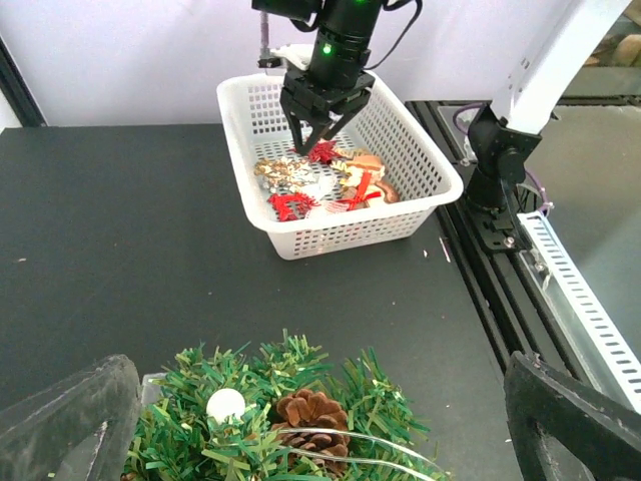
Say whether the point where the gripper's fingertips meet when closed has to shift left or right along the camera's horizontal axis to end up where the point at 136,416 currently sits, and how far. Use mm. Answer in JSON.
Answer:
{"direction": "left", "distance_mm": 47}

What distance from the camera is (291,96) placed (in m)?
0.441

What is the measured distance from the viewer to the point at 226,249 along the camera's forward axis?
527 millimetres

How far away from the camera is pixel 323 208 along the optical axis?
0.554 meters

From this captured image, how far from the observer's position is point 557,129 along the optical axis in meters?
0.768

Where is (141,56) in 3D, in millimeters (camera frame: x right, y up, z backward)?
(-319, 330, -691)

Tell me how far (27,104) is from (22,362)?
526 mm

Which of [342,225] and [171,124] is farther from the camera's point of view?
[171,124]

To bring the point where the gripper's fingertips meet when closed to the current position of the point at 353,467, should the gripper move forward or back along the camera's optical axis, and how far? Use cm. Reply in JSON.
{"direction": "forward", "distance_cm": 6.1}

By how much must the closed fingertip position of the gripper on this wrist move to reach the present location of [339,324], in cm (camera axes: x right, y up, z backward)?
(1.9, -6.1, -36.5)

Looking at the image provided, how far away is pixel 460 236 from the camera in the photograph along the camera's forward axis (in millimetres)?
570

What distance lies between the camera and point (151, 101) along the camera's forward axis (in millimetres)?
752

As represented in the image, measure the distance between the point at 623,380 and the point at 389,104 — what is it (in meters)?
0.468

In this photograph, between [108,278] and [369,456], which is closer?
[369,456]

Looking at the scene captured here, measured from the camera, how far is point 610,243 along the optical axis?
569 millimetres

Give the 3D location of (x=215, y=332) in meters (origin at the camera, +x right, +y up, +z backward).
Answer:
(-0.120, -0.101, -0.446)

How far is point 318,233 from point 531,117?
294 mm

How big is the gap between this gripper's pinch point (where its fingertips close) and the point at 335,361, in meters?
0.348

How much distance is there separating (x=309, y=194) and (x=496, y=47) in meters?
0.500

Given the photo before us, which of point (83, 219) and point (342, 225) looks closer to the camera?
point (342, 225)

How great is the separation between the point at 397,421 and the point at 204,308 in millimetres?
328

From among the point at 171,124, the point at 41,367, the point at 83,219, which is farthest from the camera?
the point at 171,124

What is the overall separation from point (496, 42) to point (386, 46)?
0.708 ft

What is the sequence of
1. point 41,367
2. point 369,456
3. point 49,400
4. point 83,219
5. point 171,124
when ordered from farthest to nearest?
1. point 171,124
2. point 83,219
3. point 41,367
4. point 369,456
5. point 49,400

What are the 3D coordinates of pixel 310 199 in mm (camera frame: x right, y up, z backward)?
(-16, 62, -569)

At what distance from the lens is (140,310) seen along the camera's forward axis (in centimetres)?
45.9

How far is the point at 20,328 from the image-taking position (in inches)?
17.14
